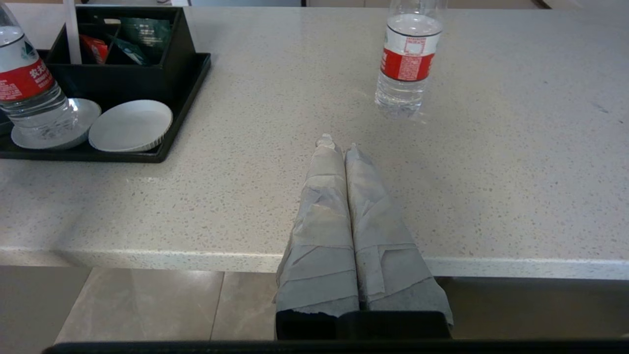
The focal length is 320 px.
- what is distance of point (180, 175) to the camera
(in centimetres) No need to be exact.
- 38 centimetres or so.
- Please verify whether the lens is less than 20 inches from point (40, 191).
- Yes.
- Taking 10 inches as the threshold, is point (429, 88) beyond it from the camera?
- Yes.
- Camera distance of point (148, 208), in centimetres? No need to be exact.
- 35 centimetres or so.
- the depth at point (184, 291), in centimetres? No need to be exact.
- It's roughly 110 centimetres from the lens.
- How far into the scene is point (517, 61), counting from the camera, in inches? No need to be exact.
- Point (517, 61) sits about 21 inches away.
